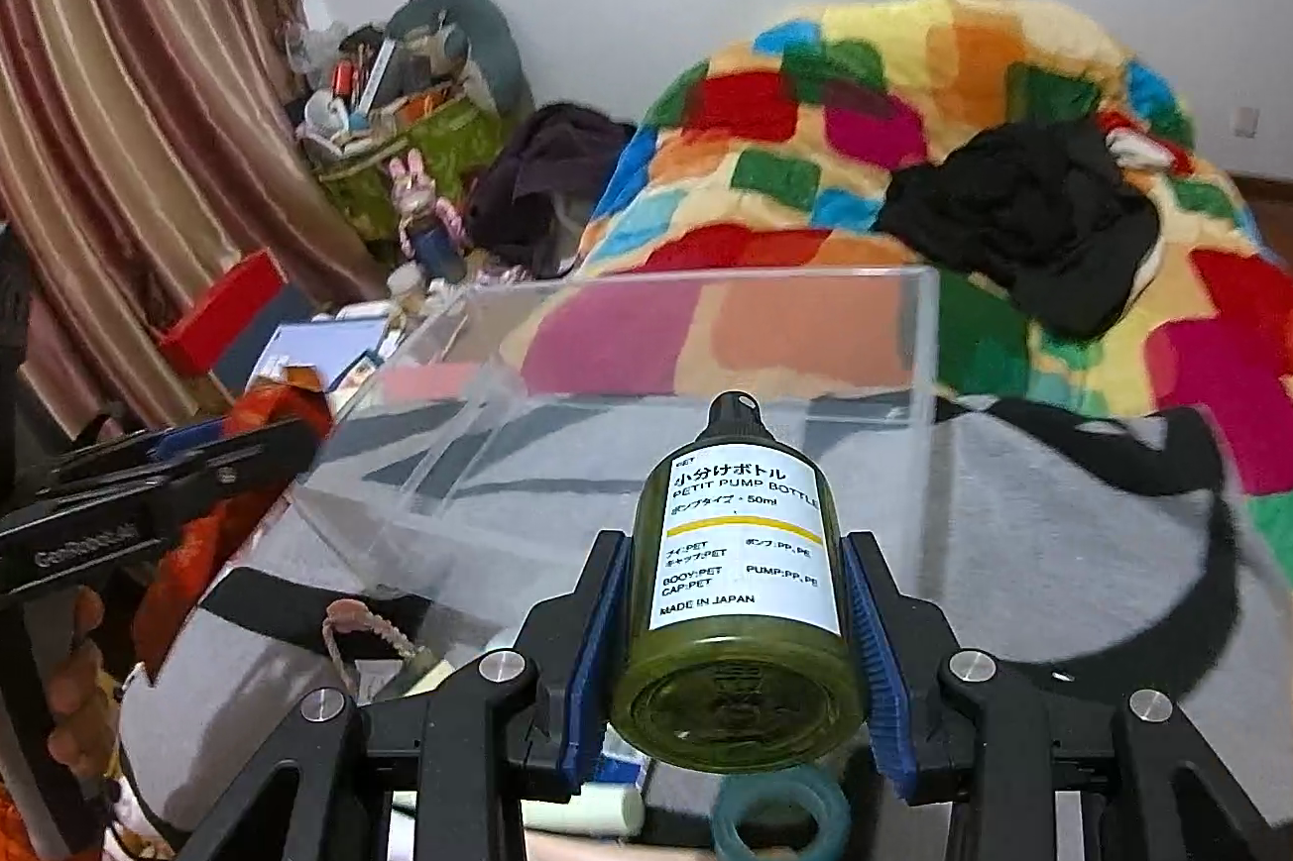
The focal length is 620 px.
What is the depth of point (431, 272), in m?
1.07
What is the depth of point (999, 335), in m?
0.47
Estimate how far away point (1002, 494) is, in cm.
23.2
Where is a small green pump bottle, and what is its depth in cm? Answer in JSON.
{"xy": [739, 675], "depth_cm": 8.1}
